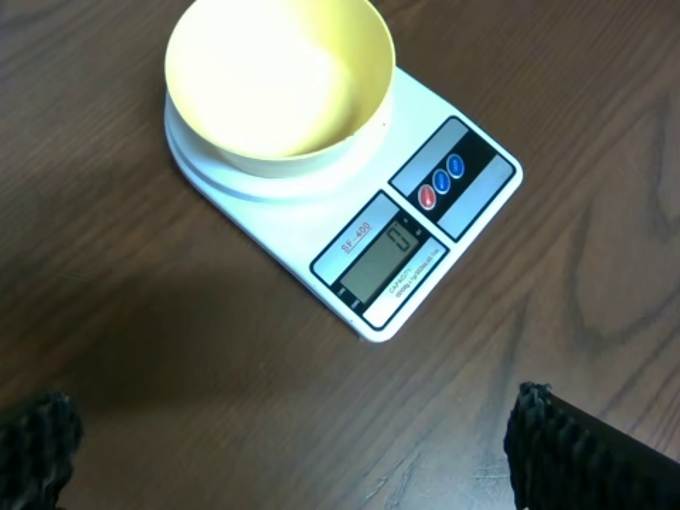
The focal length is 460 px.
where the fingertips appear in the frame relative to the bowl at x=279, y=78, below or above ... below
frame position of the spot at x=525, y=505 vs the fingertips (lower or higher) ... lower
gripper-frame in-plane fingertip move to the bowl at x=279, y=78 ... left by 10 mm and up by 46 mm
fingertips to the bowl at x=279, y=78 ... 233 mm
